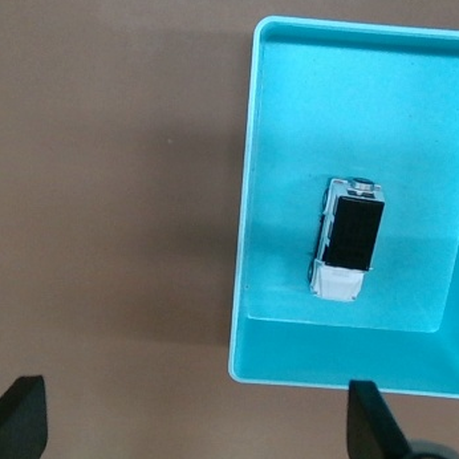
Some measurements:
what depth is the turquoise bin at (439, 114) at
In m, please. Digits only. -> 0.497
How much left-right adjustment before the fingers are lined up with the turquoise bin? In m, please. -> right: 0.212
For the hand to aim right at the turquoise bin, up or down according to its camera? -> up
